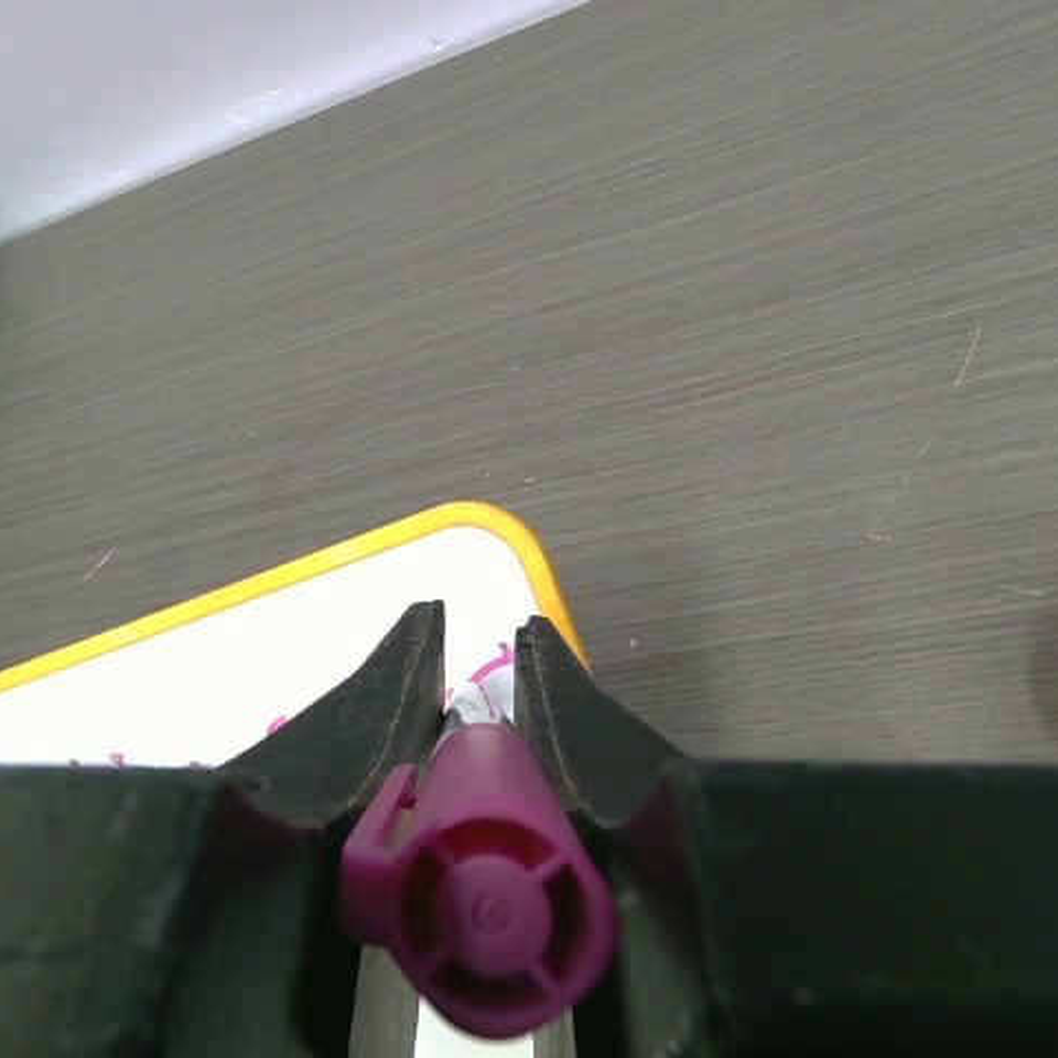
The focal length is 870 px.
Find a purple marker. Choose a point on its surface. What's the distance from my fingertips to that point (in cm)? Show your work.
Where the fingertips would meet: pixel (476, 632), depth ≈ 14.9 cm
Purple marker: pixel (479, 871), depth ≈ 5.8 cm
Ahead = object depth - fingertip depth = 5.8 - 14.9 = -9.1 cm
Right of the fingertips ≈ 0.2 cm
Down from the fingertips ≈ 0.5 cm
Straight-line distance = sqrt(ahead^2 + right^2 + down^2) = sqrt((-9.1)^2 + 0.2^2 + 0.5^2) = 9.1 cm
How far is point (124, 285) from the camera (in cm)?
58.9
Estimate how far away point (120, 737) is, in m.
0.238
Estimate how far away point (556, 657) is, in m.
0.119
